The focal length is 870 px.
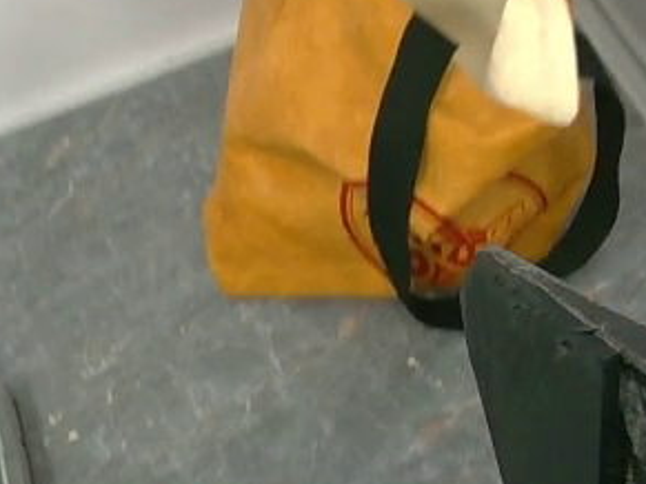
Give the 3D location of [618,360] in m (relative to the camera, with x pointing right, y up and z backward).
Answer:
(0.032, -0.013, -0.100)

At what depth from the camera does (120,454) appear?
658mm

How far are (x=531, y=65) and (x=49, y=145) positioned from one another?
0.516 m

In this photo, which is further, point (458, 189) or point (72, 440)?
point (72, 440)

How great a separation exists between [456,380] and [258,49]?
0.269m

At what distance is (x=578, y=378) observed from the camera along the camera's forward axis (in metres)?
0.109

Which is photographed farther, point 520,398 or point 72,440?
point 72,440

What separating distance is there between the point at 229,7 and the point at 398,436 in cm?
45.9

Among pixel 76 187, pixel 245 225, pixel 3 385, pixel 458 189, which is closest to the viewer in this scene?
pixel 458 189

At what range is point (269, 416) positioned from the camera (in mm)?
646

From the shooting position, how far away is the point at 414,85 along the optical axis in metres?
0.492

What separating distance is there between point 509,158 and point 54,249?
45.0cm

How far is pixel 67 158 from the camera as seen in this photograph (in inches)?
32.61

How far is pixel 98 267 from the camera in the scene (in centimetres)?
75.2

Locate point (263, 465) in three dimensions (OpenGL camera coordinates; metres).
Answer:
(-0.044, -0.157, -0.629)

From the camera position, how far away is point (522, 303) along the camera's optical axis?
0.416 feet

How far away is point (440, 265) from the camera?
1.854ft

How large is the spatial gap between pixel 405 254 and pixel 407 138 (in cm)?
8.3

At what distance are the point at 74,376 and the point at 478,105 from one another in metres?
0.402

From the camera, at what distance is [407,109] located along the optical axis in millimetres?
497

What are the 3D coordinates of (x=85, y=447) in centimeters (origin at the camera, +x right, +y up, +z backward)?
(-18.3, -15.8, -66.8)

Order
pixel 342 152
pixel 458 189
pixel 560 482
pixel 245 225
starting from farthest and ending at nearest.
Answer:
pixel 245 225, pixel 342 152, pixel 458 189, pixel 560 482

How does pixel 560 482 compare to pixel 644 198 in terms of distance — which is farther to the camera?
pixel 644 198
